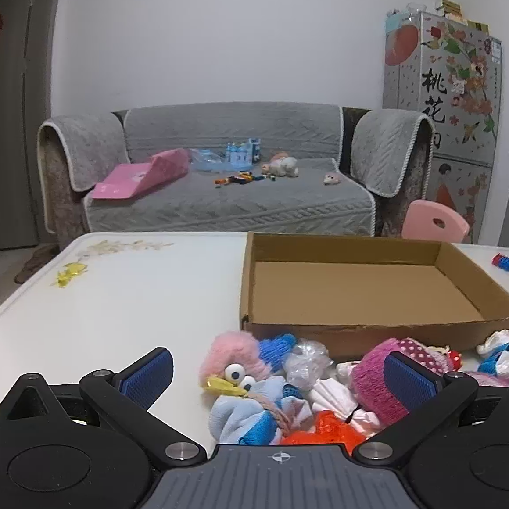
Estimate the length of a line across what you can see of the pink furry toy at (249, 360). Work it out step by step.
Physical span ≈ 6.2 cm
Opposite edges: (205, 358), (283, 362)
Span in the image = √((283 − 205)² + (362 − 358)²) = 78 px
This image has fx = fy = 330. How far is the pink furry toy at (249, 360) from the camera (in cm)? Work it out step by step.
Distance = focal length × physical span ÷ span in the image = 330 × 6.2 ÷ 78 = 26.2 cm
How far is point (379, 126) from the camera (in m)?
1.202
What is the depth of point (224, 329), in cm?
35.0
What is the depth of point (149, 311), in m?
0.372
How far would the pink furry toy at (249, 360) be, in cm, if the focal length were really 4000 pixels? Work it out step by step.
Distance = focal length × physical span ÷ span in the image = 4000 × 6.2 ÷ 78 = 317.9 cm
